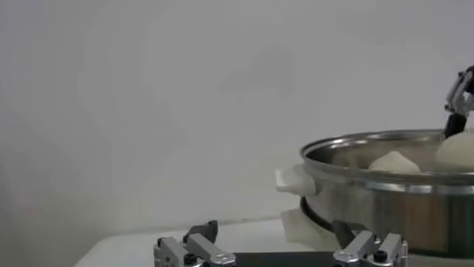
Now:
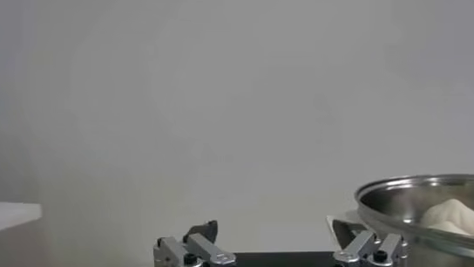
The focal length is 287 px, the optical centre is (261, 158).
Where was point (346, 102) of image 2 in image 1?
[303, 68]
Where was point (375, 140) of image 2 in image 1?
[332, 105]
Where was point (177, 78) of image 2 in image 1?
[134, 48]
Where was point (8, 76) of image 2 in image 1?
out of view
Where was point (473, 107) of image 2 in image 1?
[423, 70]
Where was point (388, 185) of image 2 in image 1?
[332, 143]
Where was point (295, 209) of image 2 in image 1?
[259, 174]
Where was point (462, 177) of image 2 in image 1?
[400, 132]
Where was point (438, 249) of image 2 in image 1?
[353, 185]
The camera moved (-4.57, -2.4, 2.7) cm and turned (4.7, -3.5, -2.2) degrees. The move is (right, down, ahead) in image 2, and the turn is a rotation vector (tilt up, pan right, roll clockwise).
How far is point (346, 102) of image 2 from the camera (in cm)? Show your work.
In image 1: (303, 68)
Lens distortion: small
With the camera's turn undone = (303, 68) rotated by (-4.7, 3.5, 2.2) degrees = (323, 94)
Shift in x = 323 - 346 = -23 px
Pixels from centre = 323 - 261 = 62 px
Depth = (focal length × move right - pixels from centre × move ahead) / shift = (287 × (-4.57) - 62 × 2.7) / (-23) = (-1311.59 - 167.4) / (-23) = -1478.99 / (-23) = 64.3 cm
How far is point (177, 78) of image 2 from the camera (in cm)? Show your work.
In image 1: (134, 48)
Lens distortion: small
With the camera's turn undone = (134, 48) rotated by (-4.7, 3.5, 2.2) degrees = (161, 72)
Shift in x = 161 - 177 = -16 px
Pixels from centre = 161 - 261 = -100 px
Depth = (focal length × move right - pixels from centre × move ahead) / shift = (287 × (-4.57) - (-100) × 2.7) / (-16) = (-1311.59 - (-270)) / (-16) = -1041.59 / (-16) = 65.1 cm
